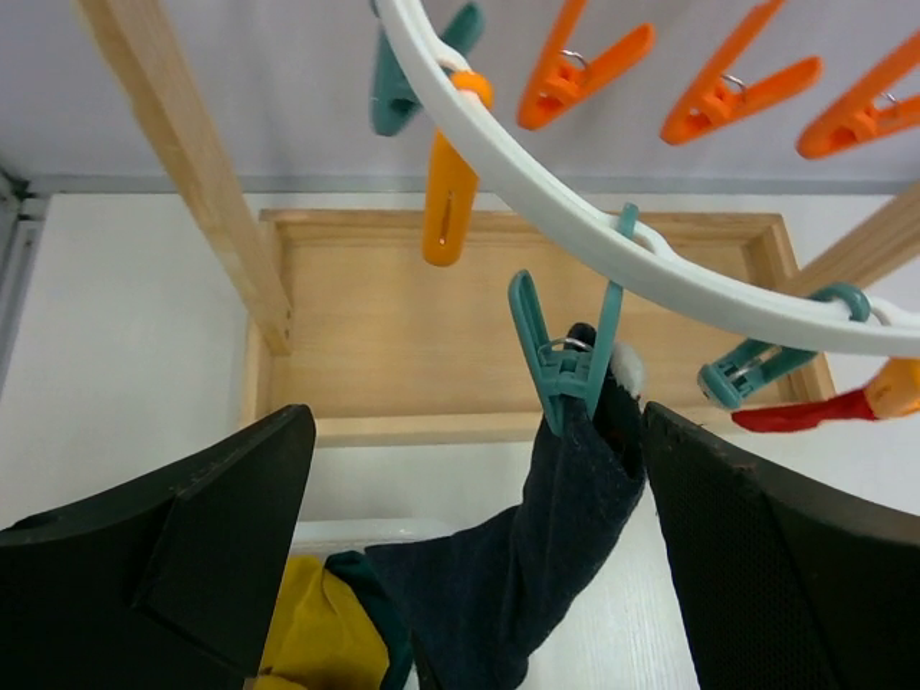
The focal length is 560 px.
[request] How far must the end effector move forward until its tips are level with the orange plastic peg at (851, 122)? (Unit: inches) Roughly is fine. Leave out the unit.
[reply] 5
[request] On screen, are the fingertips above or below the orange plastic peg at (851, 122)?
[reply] below
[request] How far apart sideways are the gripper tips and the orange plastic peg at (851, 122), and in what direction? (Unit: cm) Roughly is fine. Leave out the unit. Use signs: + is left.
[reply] -15
